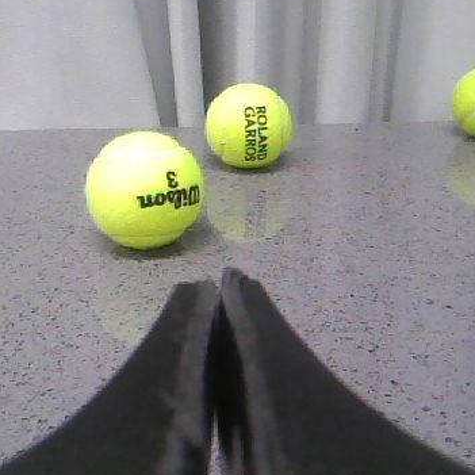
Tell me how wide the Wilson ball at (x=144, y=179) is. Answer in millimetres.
About 66mm across.
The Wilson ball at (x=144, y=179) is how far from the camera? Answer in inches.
That's 14.3in.
